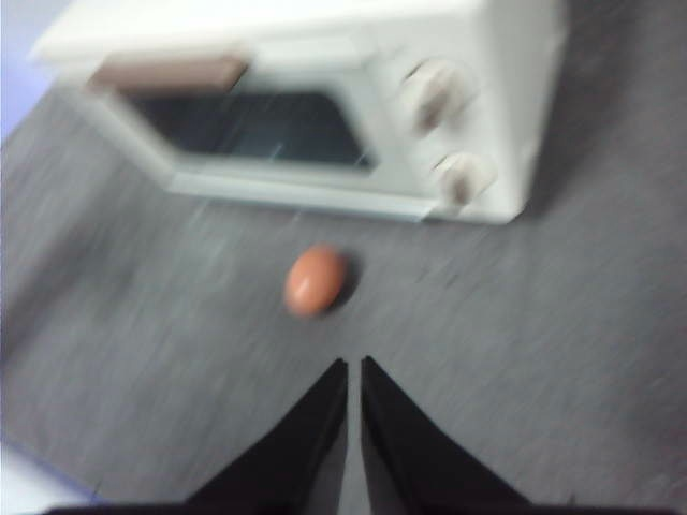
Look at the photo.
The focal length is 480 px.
**Question:** State the gripper-frame displacement from the fingertips to the tan door handle at column 218, row 72.
a) right 80 millimetres; up 69 millimetres; forward 206 millimetres
b) left 80 millimetres; down 69 millimetres; forward 206 millimetres
c) right 80 millimetres; down 69 millimetres; forward 206 millimetres
d) left 80 millimetres; up 69 millimetres; forward 206 millimetres
**Answer:** d

**Question:** How far do the arm's fingertips sit from the egg at column 316, row 278?
a) 472 millimetres
b) 139 millimetres
c) 869 millimetres
d) 256 millimetres
**Answer:** d

